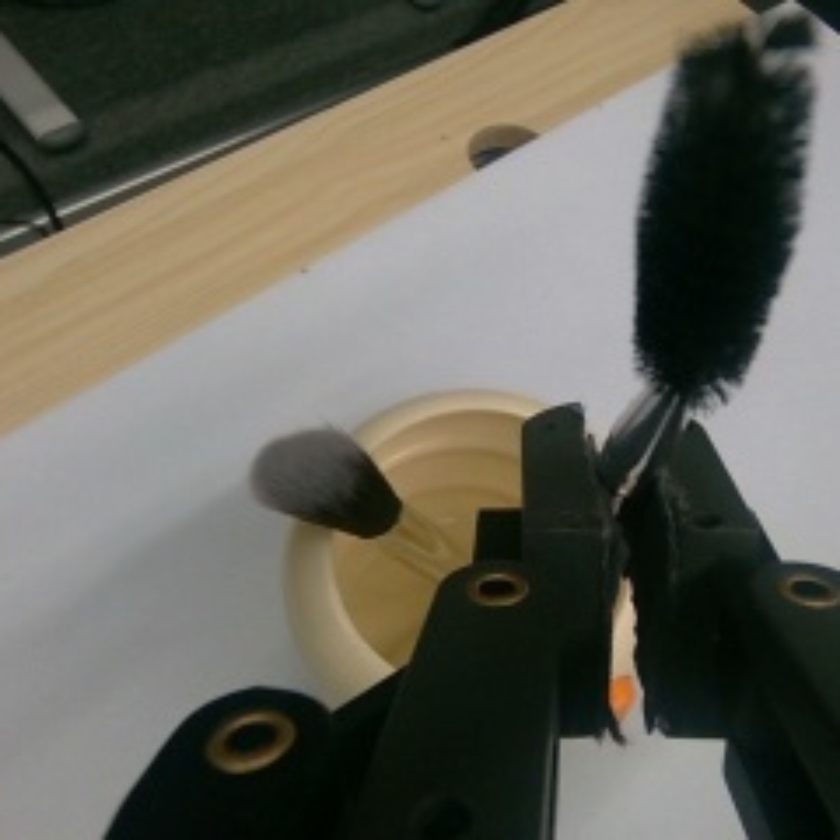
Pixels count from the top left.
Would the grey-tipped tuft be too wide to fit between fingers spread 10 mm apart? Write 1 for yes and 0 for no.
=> 1
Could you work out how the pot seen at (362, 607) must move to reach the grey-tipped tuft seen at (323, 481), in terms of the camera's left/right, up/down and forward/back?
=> 5 mm to the left / 33 mm up / 18 mm back.
